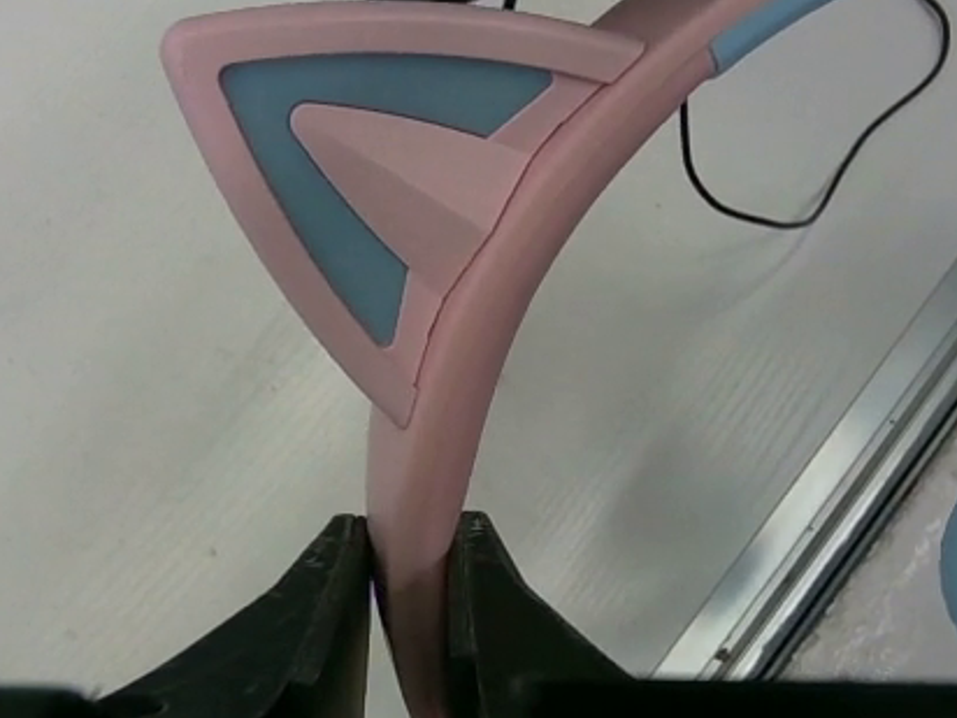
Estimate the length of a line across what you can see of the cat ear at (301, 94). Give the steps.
Actual size ≈ 4.1 cm
Edges: (187, 21), (498, 220)
Apparent size = √((498 - 187)² + (220 - 21)²) = 369 px
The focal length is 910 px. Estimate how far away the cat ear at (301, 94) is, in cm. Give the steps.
Depth = focal length · actual size / apparent size = 910 · 4.1 / 369 = 10.1 cm
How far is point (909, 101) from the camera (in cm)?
37.6
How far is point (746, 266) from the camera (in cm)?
36.6
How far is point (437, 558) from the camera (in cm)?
12.8
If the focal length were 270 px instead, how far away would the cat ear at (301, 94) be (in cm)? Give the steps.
Depth = focal length · actual size / apparent size = 270 · 4.1 / 369 = 3.0 cm
